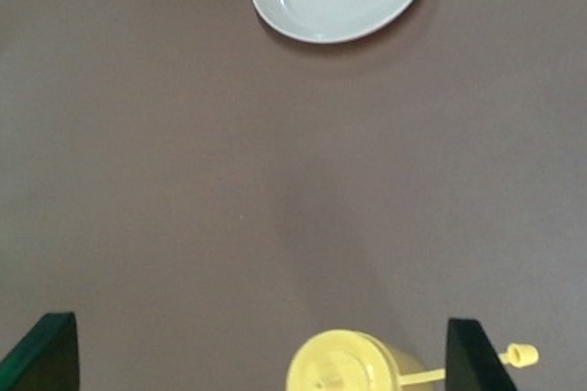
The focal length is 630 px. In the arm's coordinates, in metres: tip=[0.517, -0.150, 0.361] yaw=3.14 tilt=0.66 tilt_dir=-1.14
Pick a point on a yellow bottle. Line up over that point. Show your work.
Yellow bottle: at (354, 388)
Where the gripper would land: (402, 377)
Gap right in the image ≈ -0.025 m
Gap up in the image ≈ -0.005 m
Image right, in the arm's axes = (cos(yaw), sin(yaw)) = (cos(3.14), sin(3.14)) = (-1.000, 0.002)
Image up, in the arm's axes = (-sin(yaw), cos(yaw)) = (-0.002, -1.000)
Move = gap right × image right + gap up × image up = -0.025 × (-1.000, 0.002) + (-0.005) × (-0.002, -1.000) = (0.025, 0.005) m
Target = tip + move = (0.517, -0.150) + (0.025, 0.005) = (0.542, -0.145) m
Length of the move = √(0.025² + 0.005²) = 0.025 m
Lined up already (within 0.02 m)? 0.025 ≥ 0.02, so no
